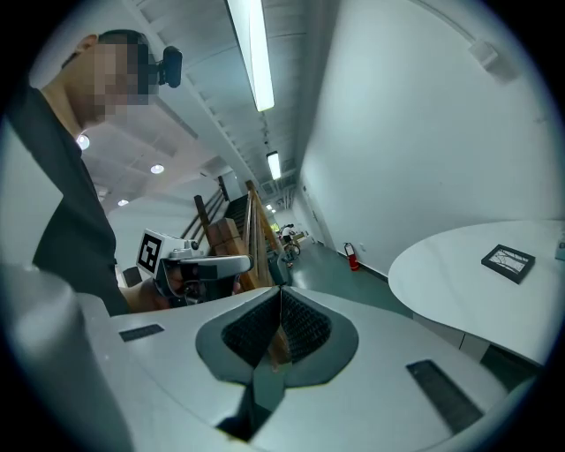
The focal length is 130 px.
Could you estimate how far the surface at (339, 175) is from the camera? Report lengths in m.
=> 1.48 m
Please report the distance between the lens and the surface at (254, 120). Report lengths in m.
=> 1.50 m
Camera distance of the surface at (187, 186)? Report lengths in m.
=> 2.66 m
Now find how far the surface at (341, 274) is from the surface at (403, 189). Report lengths in m.
=> 1.63 m
How much more remote from the camera is the surface at (273, 243) than the surface at (403, 189)? Report lengths in m.
=> 2.00 m
Where along the depth axis is the surface at (341, 274), counting from the camera? Report lengths in m.
=> 1.94 m
